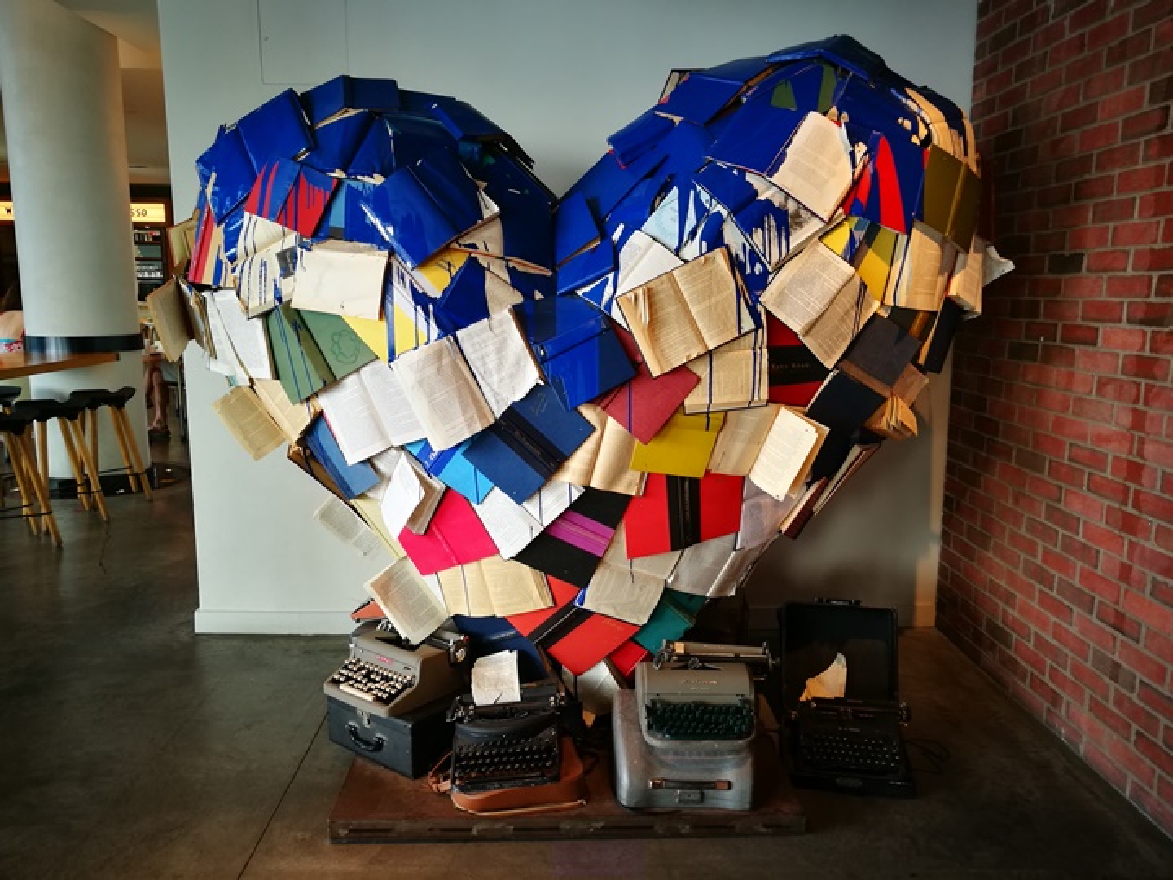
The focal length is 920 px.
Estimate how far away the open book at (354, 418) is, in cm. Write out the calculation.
Edge pixels: (338, 381), (373, 457)
Physical size: about 21.9 cm
Size in the image = sqrt((373 - 338)^2 + (457 - 381)^2) = 84 px
Depth = focal length * physical size / size in the image = 920 * 21.9 / 84 = 239.9 cm
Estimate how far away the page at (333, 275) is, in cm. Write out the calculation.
Edge pixels: (295, 271), (384, 285)
Physical size: about 23.0 cm
Size in the image = sqrt((384 - 295)^2 + (285 - 271)^2) = 90 px
Depth = focal length * physical size / size in the image = 920 * 23.0 / 90 = 235.1 cm
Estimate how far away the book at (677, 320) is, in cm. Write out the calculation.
Edge pixels: (633, 337), (741, 285)
Physical size: about 30.4 cm
Size in the image = sqrt((741 - 633)^2 + (337 - 285)^2) = 120 px
Depth = focal length * physical size / size in the image = 920 * 30.4 / 120 = 233.1 cm
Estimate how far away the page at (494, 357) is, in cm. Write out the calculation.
Edge pixels: (481, 320), (521, 400)
Physical size: about 22.6 cm
Size in the image = sqrt((521 - 481)^2 + (400 - 320)^2) = 89 px
Depth = focal length * physical size / size in the image = 920 * 22.6 / 89 = 233.6 cm
